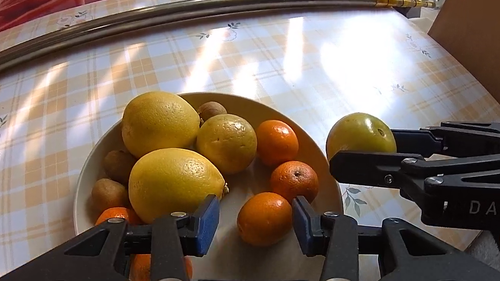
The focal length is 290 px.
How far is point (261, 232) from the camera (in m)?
0.156
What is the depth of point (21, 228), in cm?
16.8
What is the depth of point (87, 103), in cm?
25.7
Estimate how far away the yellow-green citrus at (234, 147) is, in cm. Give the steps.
Actual size ≈ 4.5 cm
Edge pixels: (205, 121), (251, 162)
Size in the image = √((251 - 205)² + (162 - 121)²) = 62 px
Depth = focal length · actual size / size in the image = 290 · 4.5 / 62 = 21.0 cm
